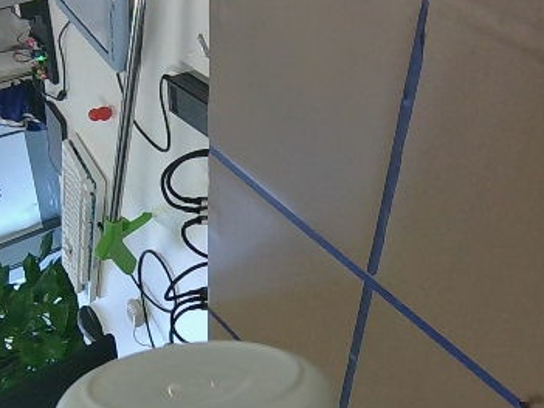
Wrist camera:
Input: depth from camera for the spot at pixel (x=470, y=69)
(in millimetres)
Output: 459 millimetres
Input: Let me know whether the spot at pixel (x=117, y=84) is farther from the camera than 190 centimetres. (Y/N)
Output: N
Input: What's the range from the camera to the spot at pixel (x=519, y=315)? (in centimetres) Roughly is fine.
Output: 49 centimetres
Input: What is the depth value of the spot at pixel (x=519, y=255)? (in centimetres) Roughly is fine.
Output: 48 centimetres
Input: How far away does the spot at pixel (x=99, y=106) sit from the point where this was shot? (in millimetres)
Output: 1149 millimetres
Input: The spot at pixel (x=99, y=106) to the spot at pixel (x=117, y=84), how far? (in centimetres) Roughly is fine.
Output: 10 centimetres
